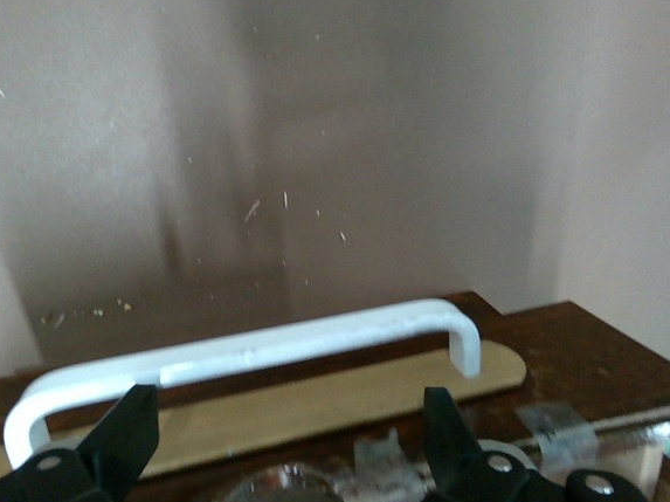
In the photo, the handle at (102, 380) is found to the left of the gripper.
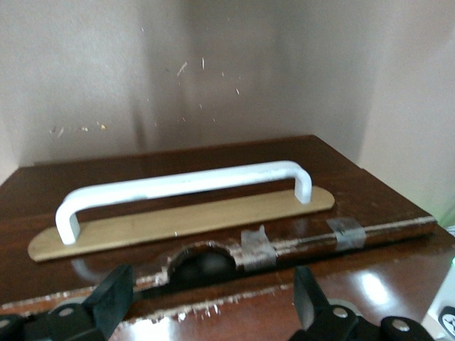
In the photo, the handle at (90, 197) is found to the left of the gripper.
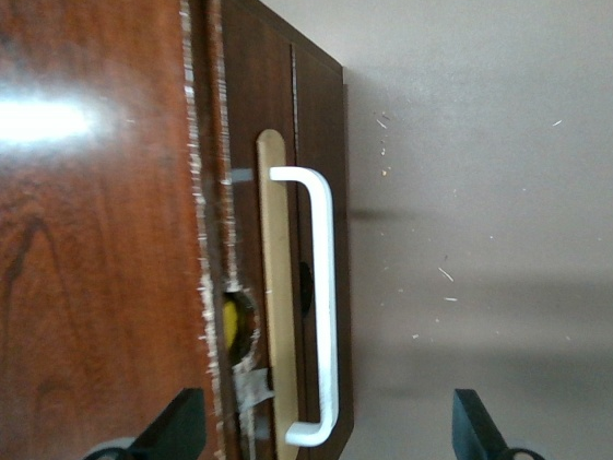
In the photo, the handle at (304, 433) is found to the left of the gripper.
